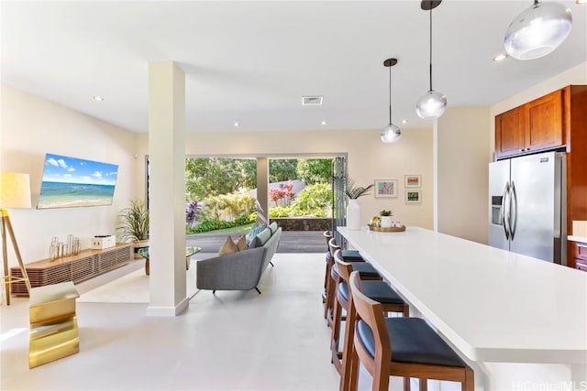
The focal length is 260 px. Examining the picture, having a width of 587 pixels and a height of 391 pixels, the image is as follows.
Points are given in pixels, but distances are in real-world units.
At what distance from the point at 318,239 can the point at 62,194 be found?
6148 millimetres

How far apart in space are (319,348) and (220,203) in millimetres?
8482

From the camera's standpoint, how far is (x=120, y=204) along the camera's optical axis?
18.1 feet

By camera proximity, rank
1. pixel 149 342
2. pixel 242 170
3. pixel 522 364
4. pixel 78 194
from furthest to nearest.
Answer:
pixel 242 170, pixel 78 194, pixel 149 342, pixel 522 364

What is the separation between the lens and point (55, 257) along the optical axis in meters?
3.91

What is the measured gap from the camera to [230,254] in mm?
3346

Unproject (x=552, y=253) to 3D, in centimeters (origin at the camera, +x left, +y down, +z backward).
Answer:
(-263, 59, -264)

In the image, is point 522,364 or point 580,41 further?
point 580,41

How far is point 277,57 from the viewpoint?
274 centimetres

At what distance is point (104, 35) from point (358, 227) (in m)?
3.12

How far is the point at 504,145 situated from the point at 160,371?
4755 millimetres

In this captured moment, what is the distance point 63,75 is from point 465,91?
5.20 m

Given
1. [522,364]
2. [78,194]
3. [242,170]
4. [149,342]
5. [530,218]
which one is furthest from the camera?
[242,170]

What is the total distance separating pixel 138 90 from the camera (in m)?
3.57

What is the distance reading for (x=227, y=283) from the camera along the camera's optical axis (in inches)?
132

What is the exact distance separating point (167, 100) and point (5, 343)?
2.68 meters

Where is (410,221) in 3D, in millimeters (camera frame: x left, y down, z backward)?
(-2556, 561, -5695)

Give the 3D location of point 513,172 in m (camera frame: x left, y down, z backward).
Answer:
(-2.65, -0.28, -3.14)

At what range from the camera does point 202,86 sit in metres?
3.46

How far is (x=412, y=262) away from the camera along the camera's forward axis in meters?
1.52

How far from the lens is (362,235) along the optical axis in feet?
8.38

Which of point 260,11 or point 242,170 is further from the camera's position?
point 242,170

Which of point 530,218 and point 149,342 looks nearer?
point 149,342
